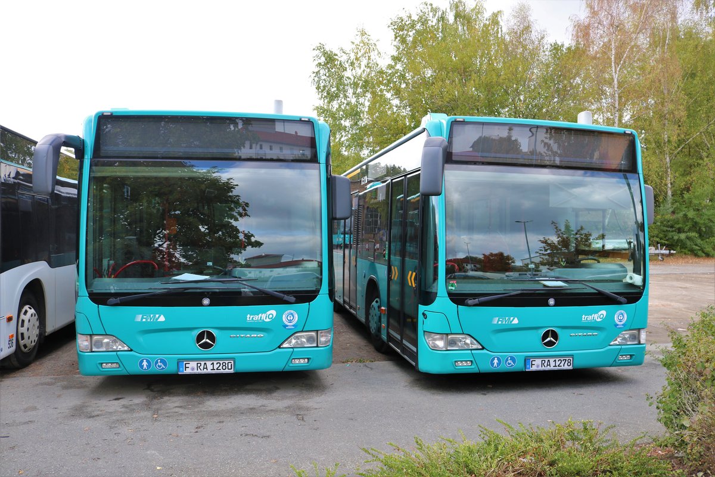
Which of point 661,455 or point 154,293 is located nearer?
point 661,455

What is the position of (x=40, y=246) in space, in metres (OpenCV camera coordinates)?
(-4.28, 0.11, 8.52)

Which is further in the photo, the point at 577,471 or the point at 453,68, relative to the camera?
the point at 453,68

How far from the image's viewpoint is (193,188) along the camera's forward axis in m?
6.34

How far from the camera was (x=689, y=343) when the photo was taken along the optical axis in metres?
4.02

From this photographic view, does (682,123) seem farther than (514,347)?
Yes

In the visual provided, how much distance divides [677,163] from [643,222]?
3453 cm

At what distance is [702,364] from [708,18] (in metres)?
41.7

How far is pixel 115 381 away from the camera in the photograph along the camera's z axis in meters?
7.20

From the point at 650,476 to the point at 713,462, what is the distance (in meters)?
0.34

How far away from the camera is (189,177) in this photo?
6.35m

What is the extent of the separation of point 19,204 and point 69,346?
3.08 meters

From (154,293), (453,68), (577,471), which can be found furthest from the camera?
(453,68)

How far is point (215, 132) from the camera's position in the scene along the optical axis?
257 inches

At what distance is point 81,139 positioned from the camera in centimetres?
634

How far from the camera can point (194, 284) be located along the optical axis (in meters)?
6.19

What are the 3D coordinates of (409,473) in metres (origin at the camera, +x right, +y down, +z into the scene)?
(0.29, 1.33, 3.57)

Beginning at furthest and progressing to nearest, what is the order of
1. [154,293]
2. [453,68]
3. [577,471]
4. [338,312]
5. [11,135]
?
[453,68], [338,312], [11,135], [154,293], [577,471]

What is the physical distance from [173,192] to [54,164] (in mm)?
1107

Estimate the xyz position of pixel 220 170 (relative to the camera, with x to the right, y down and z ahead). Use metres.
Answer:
(-1.40, -0.69, 6.42)

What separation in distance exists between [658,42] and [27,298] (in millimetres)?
36016

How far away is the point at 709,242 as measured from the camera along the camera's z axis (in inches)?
1291

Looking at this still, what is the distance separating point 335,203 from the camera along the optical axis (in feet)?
22.0
